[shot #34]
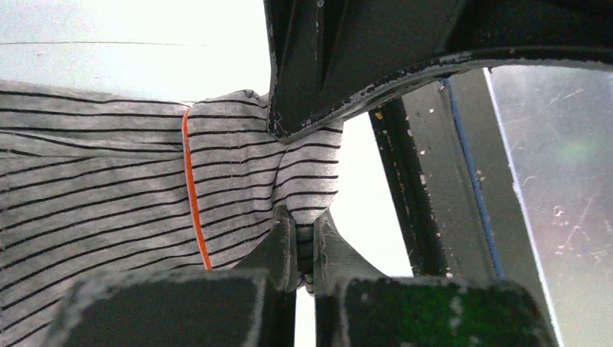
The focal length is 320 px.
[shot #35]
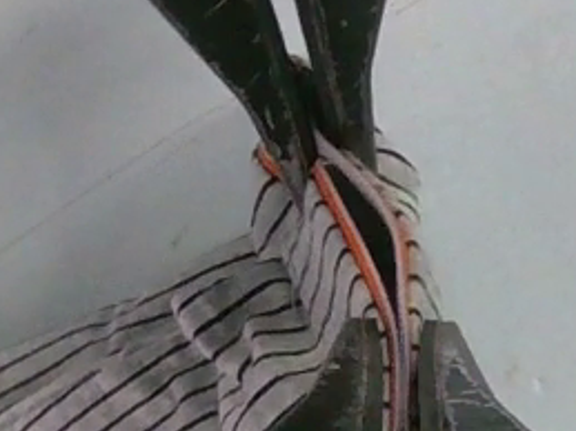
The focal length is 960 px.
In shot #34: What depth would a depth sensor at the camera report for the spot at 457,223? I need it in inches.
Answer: 10.0
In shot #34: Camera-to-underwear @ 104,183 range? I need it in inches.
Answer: 5.4
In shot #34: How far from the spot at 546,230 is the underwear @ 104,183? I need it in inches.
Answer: 14.9
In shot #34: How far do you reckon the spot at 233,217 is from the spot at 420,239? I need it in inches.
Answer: 6.4
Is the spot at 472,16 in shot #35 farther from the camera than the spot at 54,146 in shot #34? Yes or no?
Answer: Yes.
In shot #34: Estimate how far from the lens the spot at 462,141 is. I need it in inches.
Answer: 10.7
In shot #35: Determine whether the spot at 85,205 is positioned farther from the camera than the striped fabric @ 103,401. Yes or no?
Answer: Yes.
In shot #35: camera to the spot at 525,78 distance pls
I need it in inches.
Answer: 8.4
